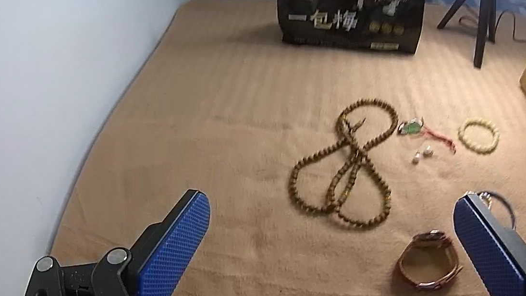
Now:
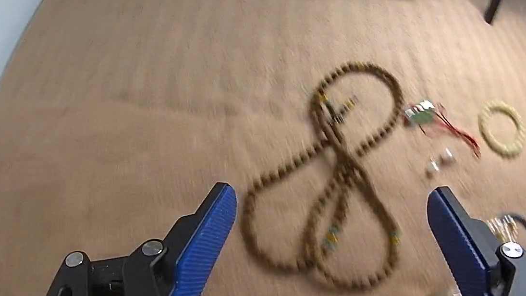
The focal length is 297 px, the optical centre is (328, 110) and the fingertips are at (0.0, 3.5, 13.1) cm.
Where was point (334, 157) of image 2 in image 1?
[350, 150]
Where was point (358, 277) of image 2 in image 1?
[361, 218]
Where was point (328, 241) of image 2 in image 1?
[343, 196]
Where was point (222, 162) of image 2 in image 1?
[279, 152]
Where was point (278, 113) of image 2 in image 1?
[315, 127]
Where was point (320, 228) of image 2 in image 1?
[338, 189]
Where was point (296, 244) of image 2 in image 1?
[322, 197]
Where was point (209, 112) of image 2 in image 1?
[273, 127]
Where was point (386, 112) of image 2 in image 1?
[386, 126]
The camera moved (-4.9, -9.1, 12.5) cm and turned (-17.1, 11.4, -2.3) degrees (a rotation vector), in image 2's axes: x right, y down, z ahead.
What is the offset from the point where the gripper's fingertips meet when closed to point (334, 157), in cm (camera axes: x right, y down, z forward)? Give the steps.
Same point in image 1: (350, 150)
Lens distortion: small
With the camera's turn undone = (350, 150) rotated by (17.1, -11.4, 2.3) degrees = (290, 60)
Parallax in y = 60 - 157 = -97 px
Pixels from centre = 60 - 110 = -50 px
Depth = (focal length × move down - pixels from centre × move ahead) / parallax = (297 × (-9.1) - (-50) × 12.5) / (-97) = (-2702.7 - (-625)) / (-97) = -2077.7 / (-97) = 21.4 cm
Right of the camera = (x - centre x) × depth / focal length = (334 - 328) × 21.4 / 297 = 0.4 cm
Down from the camera = (y - centre y) × depth / focal length = (157 - 110) × 21.4 / 297 = 3.4 cm
From the fingertips = (right, down, depth) - fingertips = (0.4, 3.4, 21.4) - (0.0, 3.5, 13.1) = (0.4, -0.1, 8.3) cm
If I closed now, would that point be between the fingertips? no
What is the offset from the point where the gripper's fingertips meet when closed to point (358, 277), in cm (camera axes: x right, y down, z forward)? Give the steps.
Same point in image 1: (361, 218)
Lens distortion: too large to triangulate
Depth by eye ≈ 17.8 cm
Right of the camera ≈ 2.0 cm
Down from the camera ≈ 11.3 cm
From the fingertips = (right, down, depth) - fingertips = (2.0, 11.3, 17.8) - (0.0, 3.5, 13.1) = (2.0, 7.8, 4.7) cm
If I closed now, would that point be between the fingertips? no
